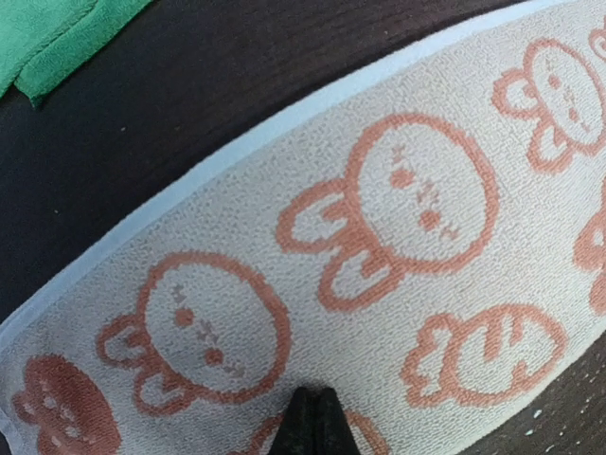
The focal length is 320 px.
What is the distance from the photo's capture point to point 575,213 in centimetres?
8.5

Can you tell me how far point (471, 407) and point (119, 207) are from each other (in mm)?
131

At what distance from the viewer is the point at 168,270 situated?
0.281ft

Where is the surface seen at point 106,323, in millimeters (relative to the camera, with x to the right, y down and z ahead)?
(-66, 28, 85)

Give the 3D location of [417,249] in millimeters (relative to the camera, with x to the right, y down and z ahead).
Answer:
(29, 3, 85)

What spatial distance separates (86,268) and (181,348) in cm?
4.2

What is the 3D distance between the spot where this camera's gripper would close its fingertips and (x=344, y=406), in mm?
12

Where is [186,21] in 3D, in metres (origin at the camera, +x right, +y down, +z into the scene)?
(-0.043, -0.075, 0.087)

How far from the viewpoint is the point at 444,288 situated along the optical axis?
0.085 m

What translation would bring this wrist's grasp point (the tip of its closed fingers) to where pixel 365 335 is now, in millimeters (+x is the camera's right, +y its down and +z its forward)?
(14, -26, -8)

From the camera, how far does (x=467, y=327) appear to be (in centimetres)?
8.5

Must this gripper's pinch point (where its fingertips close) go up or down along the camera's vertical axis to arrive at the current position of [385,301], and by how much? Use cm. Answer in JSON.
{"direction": "up", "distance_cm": 3.5}

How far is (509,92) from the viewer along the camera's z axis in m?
0.084

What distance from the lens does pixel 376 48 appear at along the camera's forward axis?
3.46 inches

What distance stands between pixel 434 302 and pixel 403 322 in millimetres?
10

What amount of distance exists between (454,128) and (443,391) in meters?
0.080

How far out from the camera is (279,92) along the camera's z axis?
0.290 ft

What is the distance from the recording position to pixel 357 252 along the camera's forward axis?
3.36 inches

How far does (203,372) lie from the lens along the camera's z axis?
0.085 m

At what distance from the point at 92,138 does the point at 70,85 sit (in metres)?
0.029

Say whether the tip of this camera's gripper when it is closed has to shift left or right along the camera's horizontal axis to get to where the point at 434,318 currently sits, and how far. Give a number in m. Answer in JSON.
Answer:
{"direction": "right", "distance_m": 0.034}

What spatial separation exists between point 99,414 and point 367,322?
10.1 centimetres
